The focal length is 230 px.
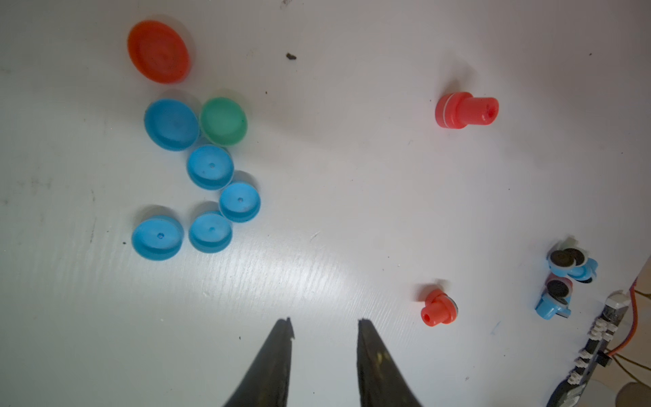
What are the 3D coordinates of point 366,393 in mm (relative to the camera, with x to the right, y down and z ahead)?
(14, 60, 76)

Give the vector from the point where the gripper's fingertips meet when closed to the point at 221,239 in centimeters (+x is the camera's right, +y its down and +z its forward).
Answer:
(-7.1, -2.6, 6.2)

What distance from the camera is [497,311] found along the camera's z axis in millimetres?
312

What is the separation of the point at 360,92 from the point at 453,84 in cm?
8.7

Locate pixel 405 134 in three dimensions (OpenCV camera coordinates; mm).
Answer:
(66, -51, 185)

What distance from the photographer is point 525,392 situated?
429 millimetres

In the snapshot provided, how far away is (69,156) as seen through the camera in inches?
4.72

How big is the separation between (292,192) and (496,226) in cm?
24.0

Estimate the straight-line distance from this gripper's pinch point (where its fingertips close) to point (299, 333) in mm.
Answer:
128

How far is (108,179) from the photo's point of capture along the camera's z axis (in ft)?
0.42

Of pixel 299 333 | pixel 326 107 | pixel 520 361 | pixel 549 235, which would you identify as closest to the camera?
pixel 326 107

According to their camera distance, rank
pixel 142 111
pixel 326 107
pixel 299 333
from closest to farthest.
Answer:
pixel 142 111
pixel 326 107
pixel 299 333

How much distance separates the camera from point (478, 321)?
0.991 feet

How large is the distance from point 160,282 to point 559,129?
1.315ft

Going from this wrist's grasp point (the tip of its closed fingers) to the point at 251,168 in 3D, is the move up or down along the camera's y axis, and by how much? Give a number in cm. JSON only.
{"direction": "up", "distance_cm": 7.1}

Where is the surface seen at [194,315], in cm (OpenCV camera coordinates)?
(-9.6, 7.9, 16.7)

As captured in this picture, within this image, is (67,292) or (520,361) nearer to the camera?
(67,292)

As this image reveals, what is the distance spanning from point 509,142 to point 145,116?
0.988 ft

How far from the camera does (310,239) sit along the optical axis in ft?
0.60

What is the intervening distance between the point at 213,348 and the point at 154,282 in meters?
0.07

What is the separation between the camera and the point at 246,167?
0.15 metres

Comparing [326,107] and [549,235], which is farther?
[549,235]

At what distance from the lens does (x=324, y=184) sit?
0.17 metres

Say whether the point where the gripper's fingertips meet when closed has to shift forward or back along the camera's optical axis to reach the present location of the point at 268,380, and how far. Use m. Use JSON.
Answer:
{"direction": "back", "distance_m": 0.032}

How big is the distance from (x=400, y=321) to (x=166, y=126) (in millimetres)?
265

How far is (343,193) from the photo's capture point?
0.594 feet

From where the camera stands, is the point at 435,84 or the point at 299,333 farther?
the point at 299,333
